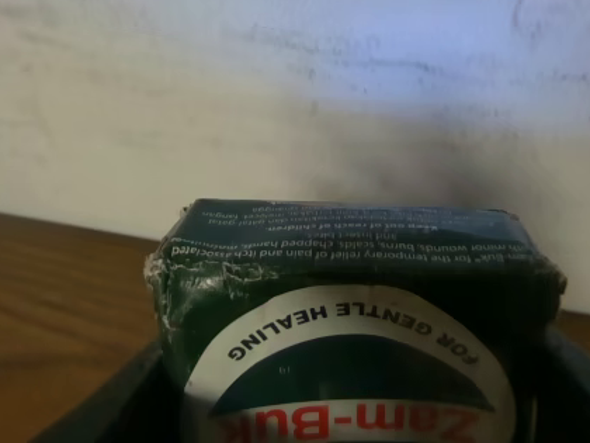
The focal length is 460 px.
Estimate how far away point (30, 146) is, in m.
0.221
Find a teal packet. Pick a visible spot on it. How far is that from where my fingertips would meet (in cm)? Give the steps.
Where the fingertips would meet: pixel (336, 355), depth ~ 9.5 cm
Teal packet: pixel (356, 317), depth ~ 6.6 cm
Ahead = object depth - fingertip depth = 6.6 - 9.5 = -2.9 cm
Right of the fingertips ~ 0.3 cm
Down from the fingertips ~ -1.6 cm
Straight-line distance = sqrt(ahead**2 + right**2 + down**2) = sqrt((-2.9)**2 + 0.3**2 + (-1.6)**2) = 3.3 cm
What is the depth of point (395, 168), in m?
0.189
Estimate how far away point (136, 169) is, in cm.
21.9
